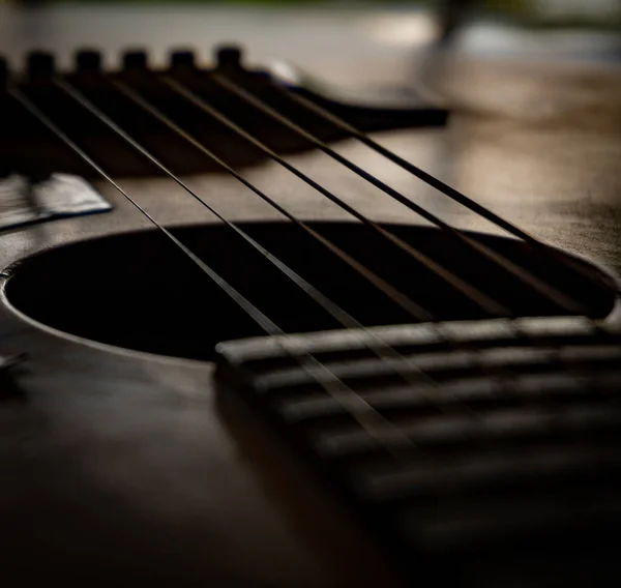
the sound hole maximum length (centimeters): 9.8
